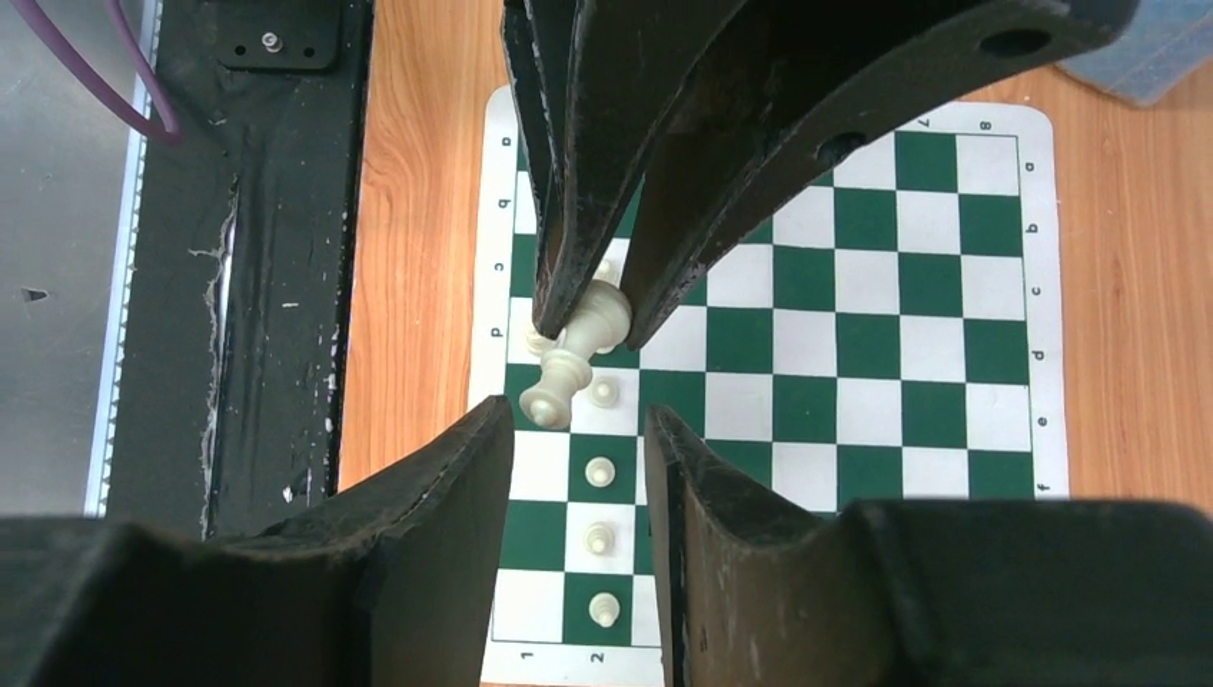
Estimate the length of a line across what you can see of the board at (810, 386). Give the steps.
True span ~ 33.5 cm
Opposite edges: (469, 386), (1062, 386)
Span in the image = 1062 - 469 = 593 px
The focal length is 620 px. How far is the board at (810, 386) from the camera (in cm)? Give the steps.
Distance = focal length * true span / span in the image = 620 * 33.5 / 593 = 35.0 cm
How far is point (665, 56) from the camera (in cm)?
8.7
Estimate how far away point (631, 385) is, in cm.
34.2
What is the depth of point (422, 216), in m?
0.353
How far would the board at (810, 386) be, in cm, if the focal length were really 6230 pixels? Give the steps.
Distance = focal length * true span / span in the image = 6230 * 33.5 / 593 = 351.9 cm
